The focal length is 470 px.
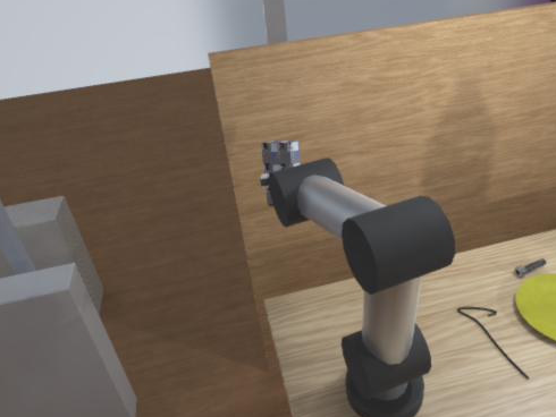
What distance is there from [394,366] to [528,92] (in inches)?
40.54

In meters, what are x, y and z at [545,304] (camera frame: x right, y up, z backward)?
(0.586, -0.210, -1.005)

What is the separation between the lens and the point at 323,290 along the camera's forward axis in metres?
1.127

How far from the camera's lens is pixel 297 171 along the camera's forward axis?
88.3cm

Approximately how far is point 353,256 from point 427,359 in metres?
0.267

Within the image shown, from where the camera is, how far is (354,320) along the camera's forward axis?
1.041 meters

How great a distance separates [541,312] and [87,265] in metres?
1.838

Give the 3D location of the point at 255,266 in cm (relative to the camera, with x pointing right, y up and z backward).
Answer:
(-7.0, -18.7, -152.9)

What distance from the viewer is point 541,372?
0.879m

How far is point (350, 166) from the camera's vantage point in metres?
1.393

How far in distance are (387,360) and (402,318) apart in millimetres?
107

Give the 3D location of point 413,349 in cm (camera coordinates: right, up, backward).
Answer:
(22.8, -23.7, -78.6)

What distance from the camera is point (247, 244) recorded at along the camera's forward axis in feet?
4.833

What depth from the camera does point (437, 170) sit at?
1.467 metres

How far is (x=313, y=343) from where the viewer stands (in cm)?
100.2

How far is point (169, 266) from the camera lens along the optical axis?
2.414 meters

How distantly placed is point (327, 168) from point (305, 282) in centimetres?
79.7

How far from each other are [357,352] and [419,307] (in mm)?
327
